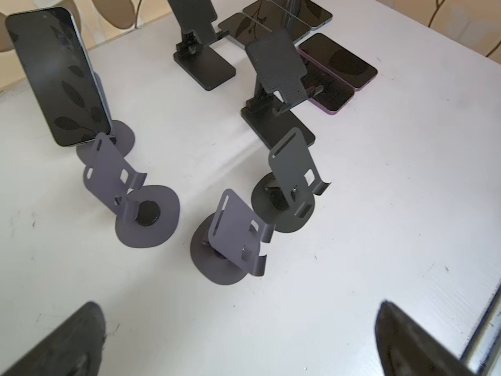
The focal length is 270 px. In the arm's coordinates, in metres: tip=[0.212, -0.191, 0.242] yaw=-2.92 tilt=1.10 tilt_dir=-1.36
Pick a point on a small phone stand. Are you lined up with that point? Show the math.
Small phone stand: pixel (229, 236)
Where the gripper would land if lowered straight down: (235, 359)
Gap right in the picture ≈ -0.006 m
Gap up in the picture ≈ 0.092 m
Picture right, in the arm's axes = (cos(yaw), sin(yaw)) = (cos(-2.92), sin(-2.92)) = (-0.976, -0.220)
Picture up, in the arm's axes = (-sin(yaw), cos(yaw)) = (0.220, -0.976)
Move = gap right × picture right + gap up × picture up = -0.006 × (-0.976, -0.220) + 0.092 × (0.220, -0.976) = (0.026, -0.088) m
Target = tip + move = (0.212, -0.191) + (0.026, -0.088) = (0.238, -0.279) m
Distance to move = √(0.026² + (-0.088)²) = 0.092 m
Lined up (within 0.02 m)? 0.092 ≥ 0.02, so no
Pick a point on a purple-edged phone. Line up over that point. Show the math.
Purple-edged phone: pixel (330, 99)
Where the gripper would land if lowered straight down: (235, 359)
Gap right in the picture ≈ 0.163 m
Gap up in the picture ≈ 0.342 m
Picture right, in the arm's axes = (cos(yaw), sin(yaw)) = (cos(-2.92), sin(-2.92)) = (-0.976, -0.220)
Picture up, in the arm's axes = (-sin(yaw), cos(yaw)) = (0.220, -0.976)
Move = gap right × picture right + gap up × picture up = 0.163 × (-0.976, -0.220) + 0.342 × (0.220, -0.976) = (-0.084, -0.370) m
Target = tip + move = (0.212, -0.191) + (-0.084, -0.370) = (0.128, -0.561) m
Distance to move = √((-0.084)² + (-0.370)²) = 0.379 m
Lined up already (within 0.02 m)? 0.379 ≥ 0.02, so no
